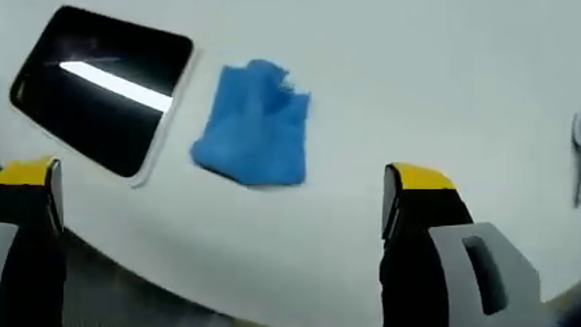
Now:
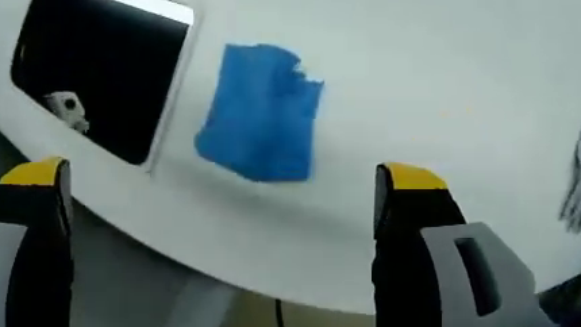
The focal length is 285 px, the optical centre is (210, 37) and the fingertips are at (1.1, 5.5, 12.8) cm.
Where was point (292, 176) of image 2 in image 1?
[286, 180]
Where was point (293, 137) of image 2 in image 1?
[286, 143]
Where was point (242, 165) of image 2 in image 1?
[237, 171]
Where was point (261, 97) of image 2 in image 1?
[255, 106]
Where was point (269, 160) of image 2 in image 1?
[264, 165]
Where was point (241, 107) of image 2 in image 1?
[236, 116]
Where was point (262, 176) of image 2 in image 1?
[257, 181]
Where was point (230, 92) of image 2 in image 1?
[226, 104]
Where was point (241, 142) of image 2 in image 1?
[236, 149]
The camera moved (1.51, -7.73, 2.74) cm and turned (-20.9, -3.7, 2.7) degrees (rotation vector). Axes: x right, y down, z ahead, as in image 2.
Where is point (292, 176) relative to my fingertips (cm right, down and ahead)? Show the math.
In image 1: (286, 180)
Lens distortion: noticeable, but triangulation still works here
Without the rotation = (286, 180) rotated by (20.9, 3.7, -2.7) degrees = (301, 63)
Parallax in y = 63 - 176 = -113 px
Pixels from centre = 63 - 37 = 26 px
Depth = (focal length * move down - pixels from centre * move ahead) / parallax = (285 * (-7.73) - 26 * 2.74) / (-113) = (-2203.05 - 71.24) / (-113) = -2274.29 / (-113) = 20.1 cm
Right of the camera ~ 6.6 cm
Down from the camera ~ 11.1 cm
Offset = (right, down, depth) - fingertips = (6.6, 11.1, 20.1) - (1.1, 5.5, 12.8) = (5.5, 5.6, 7.3) cm
Between the fingers? no
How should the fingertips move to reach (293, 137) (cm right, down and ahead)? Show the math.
In image 1: (286, 143)
Lens distortion: small
Without the rotation = (286, 143) rotated by (20.9, 3.7, -2.7) degrees = (303, 32)
Parallax in y = 32 - 137 = -105 px
Pixels from centre = 32 - 37 = -5 px
Depth = (focal length * move down - pixels from centre * move ahead) / parallax = (285 * (-7.73) - (-5) * 2.74) / (-105) = (-2203.05 - (-13.7)) / (-105) = -2189.35 / (-105) = 20.9 cm
Right of the camera ~ 6.6 cm
Down from the camera ~ 7.9 cm
Offset = (right, down, depth) - fingertips = (6.6, 7.9, 20.9) - (1.1, 5.5, 12.8) = (5.5, 2.4, 8.1) cm
Between the fingers? no
